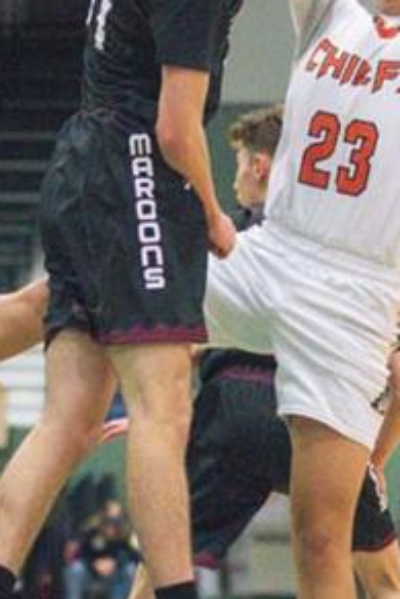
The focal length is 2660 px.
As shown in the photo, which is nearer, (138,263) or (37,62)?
(138,263)

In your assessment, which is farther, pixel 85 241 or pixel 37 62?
pixel 37 62

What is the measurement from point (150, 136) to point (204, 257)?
0.99ft

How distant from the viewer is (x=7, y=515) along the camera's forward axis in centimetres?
606

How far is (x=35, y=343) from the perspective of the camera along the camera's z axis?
21.1 feet

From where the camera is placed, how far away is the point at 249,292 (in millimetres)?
6450

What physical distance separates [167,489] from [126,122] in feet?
2.71

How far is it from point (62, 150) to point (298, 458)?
36.9 inches

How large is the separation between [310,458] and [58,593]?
16.5m

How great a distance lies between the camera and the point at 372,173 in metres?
6.34

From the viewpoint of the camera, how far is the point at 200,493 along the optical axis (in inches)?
302

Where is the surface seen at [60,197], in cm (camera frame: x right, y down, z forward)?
(-32, -23, 602)

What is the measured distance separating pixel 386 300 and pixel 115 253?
84cm

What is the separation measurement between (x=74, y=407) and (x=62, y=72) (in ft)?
67.5

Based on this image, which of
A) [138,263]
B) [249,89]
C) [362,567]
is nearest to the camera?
[138,263]

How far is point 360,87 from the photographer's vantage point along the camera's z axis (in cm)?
640

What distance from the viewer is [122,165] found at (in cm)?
592

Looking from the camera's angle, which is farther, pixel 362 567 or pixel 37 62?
pixel 37 62

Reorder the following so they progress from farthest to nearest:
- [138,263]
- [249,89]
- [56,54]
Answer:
[56,54]
[249,89]
[138,263]

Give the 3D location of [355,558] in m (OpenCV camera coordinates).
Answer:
(0.45, 0.75, 7.74)

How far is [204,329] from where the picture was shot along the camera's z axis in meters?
5.94

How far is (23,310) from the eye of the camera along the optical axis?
20.8 feet

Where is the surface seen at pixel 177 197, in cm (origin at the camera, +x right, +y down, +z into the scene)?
(-5, -23, 590)
